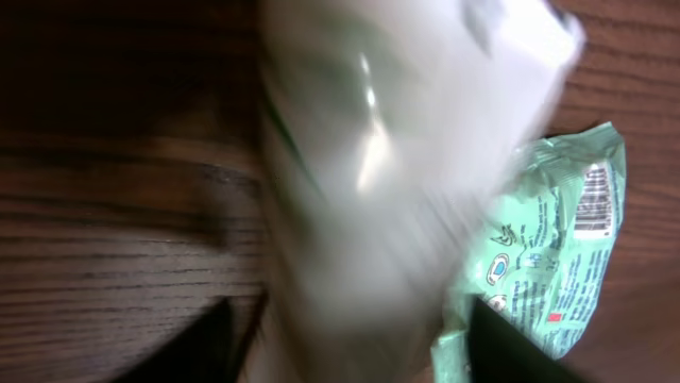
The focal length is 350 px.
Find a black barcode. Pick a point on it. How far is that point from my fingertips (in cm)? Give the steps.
Where the fingertips would meet: pixel (338, 314), depth ~ 9.5 cm
Black barcode: pixel (593, 211), depth ~ 13.1 cm
Ahead = object depth - fingertip depth = 13.1 - 9.5 = 3.6 cm
Right of the fingertips ~ 9.7 cm
Down from the fingertips ~ -2.7 cm
Straight-line distance = sqrt(ahead**2 + right**2 + down**2) = sqrt(3.6**2 + 9.7**2 + (-2.7)**2) = 10.7 cm
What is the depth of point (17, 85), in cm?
7.3
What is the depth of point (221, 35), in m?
0.082
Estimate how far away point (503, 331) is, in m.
0.070
